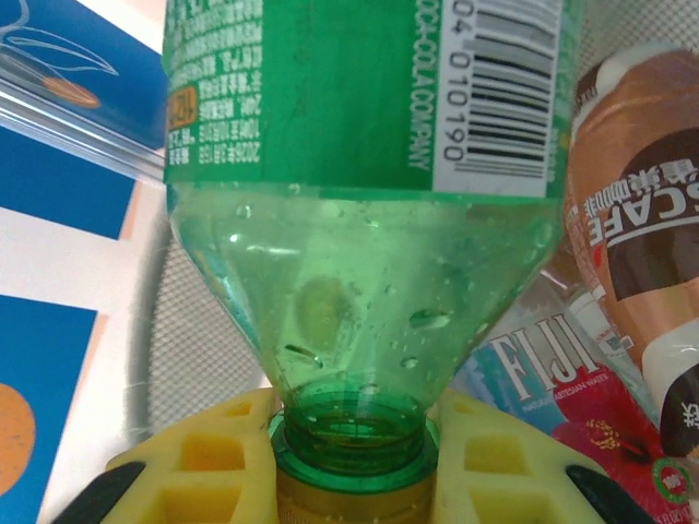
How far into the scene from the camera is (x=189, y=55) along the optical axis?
0.218 ft

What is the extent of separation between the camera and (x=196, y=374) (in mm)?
189

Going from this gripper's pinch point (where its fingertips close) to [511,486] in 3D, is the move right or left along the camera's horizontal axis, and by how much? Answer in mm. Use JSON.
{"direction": "right", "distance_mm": 21}

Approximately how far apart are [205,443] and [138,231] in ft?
2.20

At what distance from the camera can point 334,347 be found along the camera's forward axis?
0.07 meters

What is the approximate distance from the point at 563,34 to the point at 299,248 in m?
0.05

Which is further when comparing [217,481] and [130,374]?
[130,374]

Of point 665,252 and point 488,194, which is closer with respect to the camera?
point 488,194

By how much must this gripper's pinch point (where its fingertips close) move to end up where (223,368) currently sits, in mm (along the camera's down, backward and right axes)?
(15, -101, -58)

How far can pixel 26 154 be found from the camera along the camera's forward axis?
553 mm

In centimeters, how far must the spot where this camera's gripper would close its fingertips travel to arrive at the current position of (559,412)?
9.2

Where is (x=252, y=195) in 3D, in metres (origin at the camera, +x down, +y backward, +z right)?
(-0.010, -0.062, -0.014)

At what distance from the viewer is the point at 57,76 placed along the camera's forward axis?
1.562 feet

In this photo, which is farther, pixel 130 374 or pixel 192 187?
pixel 130 374

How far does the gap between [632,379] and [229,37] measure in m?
0.15

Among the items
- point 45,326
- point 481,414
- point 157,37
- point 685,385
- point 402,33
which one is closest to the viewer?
point 402,33

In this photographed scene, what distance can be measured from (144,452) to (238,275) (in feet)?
0.10

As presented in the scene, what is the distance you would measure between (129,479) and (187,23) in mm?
68

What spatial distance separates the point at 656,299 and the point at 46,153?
682 millimetres

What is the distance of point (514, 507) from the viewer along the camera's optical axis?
0.194 ft

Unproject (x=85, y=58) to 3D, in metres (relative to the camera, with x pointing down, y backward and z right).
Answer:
(-0.206, -0.428, -0.264)

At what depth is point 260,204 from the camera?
0.203 feet

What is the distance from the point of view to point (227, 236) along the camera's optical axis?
65 millimetres

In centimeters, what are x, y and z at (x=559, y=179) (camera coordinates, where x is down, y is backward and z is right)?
(-1.3, -6.9, 3.4)

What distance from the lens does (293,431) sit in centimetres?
7.3

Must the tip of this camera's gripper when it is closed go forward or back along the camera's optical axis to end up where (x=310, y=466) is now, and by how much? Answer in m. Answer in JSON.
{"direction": "back", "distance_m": 0.025}

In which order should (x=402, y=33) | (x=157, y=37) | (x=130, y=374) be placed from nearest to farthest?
(x=402, y=33) < (x=130, y=374) < (x=157, y=37)
